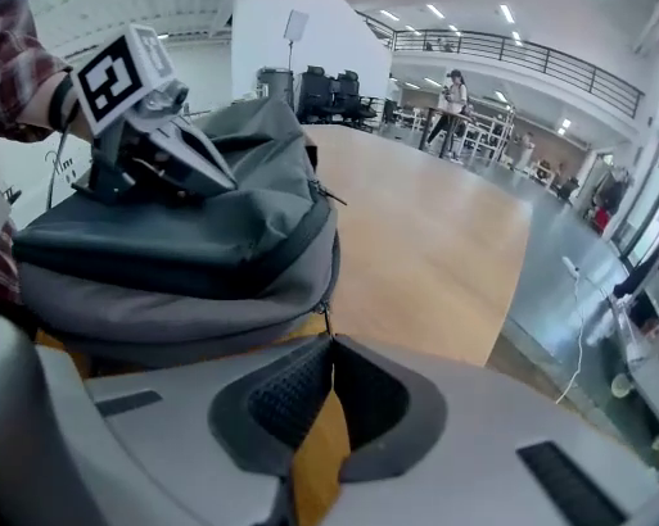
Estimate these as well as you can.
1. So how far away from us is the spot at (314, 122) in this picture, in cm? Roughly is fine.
Approx. 313 cm
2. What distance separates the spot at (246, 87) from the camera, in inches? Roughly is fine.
Approx. 87 in
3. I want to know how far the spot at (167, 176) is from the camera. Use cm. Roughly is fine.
Approx. 13 cm
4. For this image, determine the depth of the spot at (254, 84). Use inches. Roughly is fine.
Approx. 90 in
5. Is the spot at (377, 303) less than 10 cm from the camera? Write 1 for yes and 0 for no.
0
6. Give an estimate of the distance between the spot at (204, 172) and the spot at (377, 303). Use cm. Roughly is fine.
Approx. 20 cm
